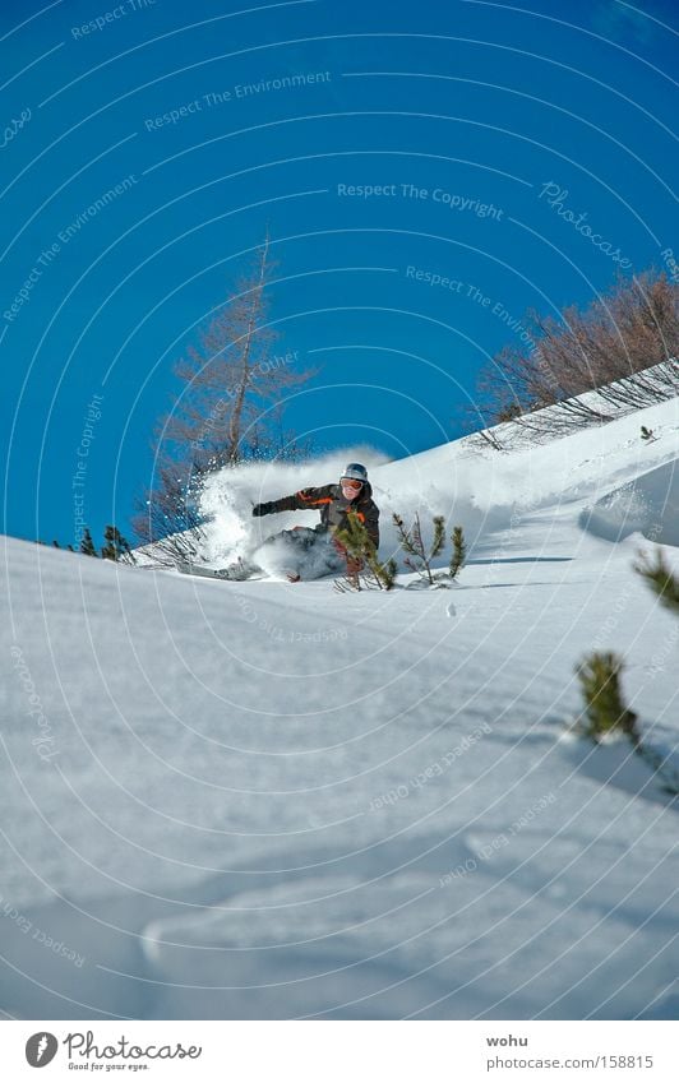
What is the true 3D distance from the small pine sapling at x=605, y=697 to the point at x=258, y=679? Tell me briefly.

The distance is about 1.17 m.

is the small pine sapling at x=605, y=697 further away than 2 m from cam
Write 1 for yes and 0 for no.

1

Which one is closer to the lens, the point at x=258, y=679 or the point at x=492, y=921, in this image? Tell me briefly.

The closer one is the point at x=492, y=921.

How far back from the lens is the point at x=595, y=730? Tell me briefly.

Roughly 3.39 m from the viewpoint.

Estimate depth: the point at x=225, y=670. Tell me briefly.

It's 3.46 m away.

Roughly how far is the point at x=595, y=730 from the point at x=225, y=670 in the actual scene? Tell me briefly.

Roughly 1.27 m.

